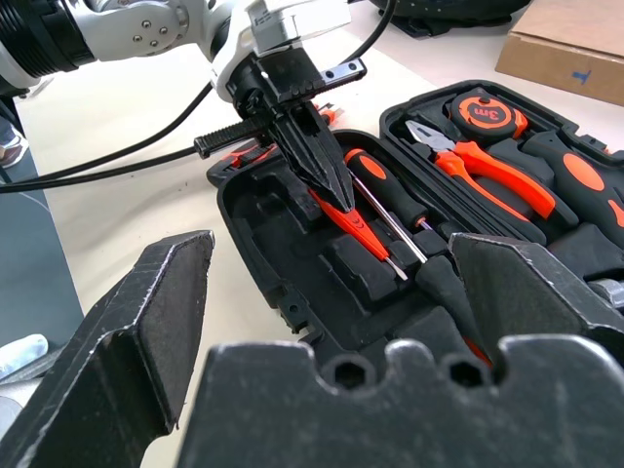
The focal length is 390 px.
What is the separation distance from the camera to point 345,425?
0.142ft

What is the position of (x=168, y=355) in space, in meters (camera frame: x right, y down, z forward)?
(-0.025, 0.022, 0.068)

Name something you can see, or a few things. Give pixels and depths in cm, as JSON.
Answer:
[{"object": "orange tape measure", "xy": [485, 110], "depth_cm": 33.7}]

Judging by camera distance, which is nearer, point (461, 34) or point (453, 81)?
point (453, 81)

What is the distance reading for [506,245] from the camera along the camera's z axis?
0.077 m

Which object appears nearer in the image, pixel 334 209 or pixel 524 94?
pixel 334 209

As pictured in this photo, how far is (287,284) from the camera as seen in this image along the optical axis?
23.3cm

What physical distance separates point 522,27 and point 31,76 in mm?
458

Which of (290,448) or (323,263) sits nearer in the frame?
(290,448)

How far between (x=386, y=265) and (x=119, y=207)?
0.707 ft

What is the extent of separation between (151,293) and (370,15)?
583 mm

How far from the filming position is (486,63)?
1.492 feet

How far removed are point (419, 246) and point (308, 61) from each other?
0.135m

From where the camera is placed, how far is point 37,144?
1.187 ft

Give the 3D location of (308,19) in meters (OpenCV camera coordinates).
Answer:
(0.000, -0.106, 0.193)

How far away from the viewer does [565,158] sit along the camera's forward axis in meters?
0.291

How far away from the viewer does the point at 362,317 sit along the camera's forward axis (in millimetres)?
235

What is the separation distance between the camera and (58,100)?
0.411 meters
